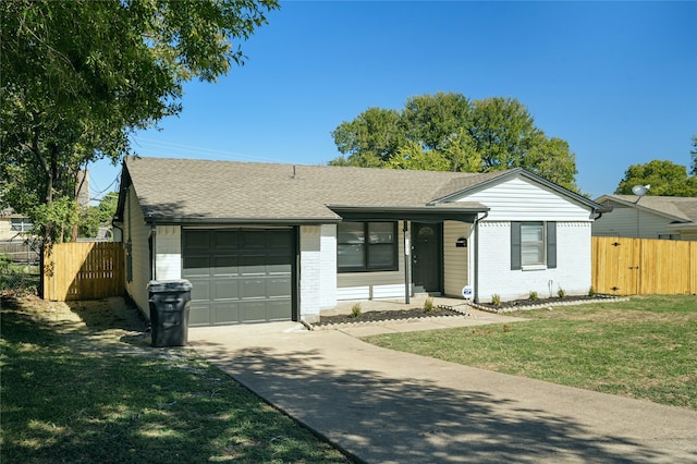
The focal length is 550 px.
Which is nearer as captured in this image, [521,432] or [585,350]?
[521,432]

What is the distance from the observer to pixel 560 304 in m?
16.1

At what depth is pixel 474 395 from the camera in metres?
6.87

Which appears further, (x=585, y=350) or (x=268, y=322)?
(x=268, y=322)

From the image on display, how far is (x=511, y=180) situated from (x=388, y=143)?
1513 inches

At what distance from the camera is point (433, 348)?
401 inches

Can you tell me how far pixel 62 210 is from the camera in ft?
58.6

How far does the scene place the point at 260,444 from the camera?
4.97 meters

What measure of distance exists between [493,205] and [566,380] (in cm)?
957

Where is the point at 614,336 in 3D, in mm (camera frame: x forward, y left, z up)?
(11117, -5360, -2094)

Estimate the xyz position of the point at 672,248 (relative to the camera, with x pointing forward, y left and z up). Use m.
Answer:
(19.58, -11.49, -0.60)

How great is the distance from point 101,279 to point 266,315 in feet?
28.0

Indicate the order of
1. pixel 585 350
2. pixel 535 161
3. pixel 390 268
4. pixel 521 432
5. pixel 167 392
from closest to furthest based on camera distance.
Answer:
pixel 521 432 → pixel 167 392 → pixel 585 350 → pixel 390 268 → pixel 535 161

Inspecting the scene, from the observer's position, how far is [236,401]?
648cm

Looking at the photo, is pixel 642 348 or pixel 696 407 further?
pixel 642 348

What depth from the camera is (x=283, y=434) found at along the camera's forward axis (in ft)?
17.4

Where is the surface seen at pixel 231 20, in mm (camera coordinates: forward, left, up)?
(9453, 2004, 3626)

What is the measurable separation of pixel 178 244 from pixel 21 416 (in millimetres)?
6591

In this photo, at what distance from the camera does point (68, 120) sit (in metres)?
9.82

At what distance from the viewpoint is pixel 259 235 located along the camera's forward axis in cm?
1279

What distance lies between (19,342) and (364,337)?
6.37 metres

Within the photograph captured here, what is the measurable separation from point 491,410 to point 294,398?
7.61ft

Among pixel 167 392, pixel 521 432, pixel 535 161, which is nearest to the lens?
pixel 521 432
